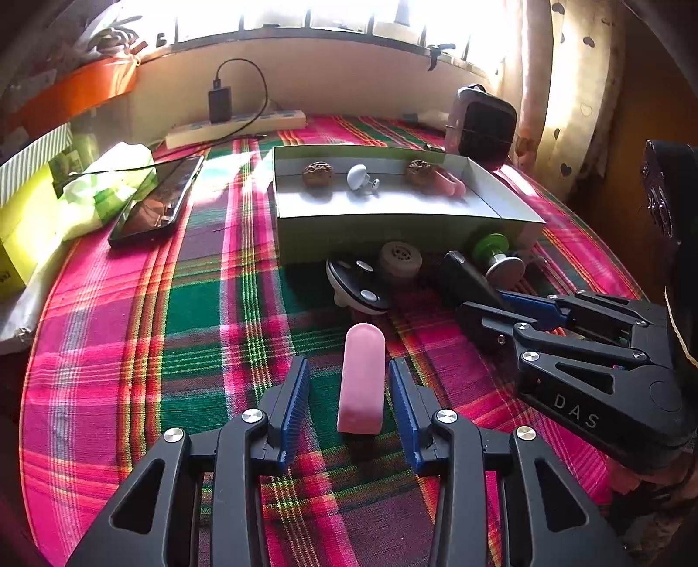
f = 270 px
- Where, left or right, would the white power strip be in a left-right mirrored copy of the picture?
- Right.
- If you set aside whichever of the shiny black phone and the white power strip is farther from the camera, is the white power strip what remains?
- No.
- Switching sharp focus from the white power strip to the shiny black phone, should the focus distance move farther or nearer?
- Nearer.
